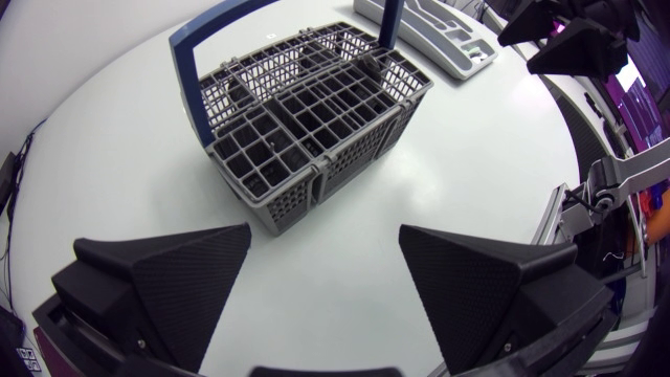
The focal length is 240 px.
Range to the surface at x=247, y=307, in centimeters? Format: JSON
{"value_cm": 21.5}
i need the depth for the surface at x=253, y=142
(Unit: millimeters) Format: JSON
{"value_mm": 167}
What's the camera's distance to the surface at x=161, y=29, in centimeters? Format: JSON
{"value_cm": 45.3}
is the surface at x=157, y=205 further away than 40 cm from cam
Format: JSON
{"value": false}
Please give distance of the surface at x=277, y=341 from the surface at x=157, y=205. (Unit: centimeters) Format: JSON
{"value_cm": 22.4}
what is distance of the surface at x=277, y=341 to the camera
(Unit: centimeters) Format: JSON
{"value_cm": 20.1}
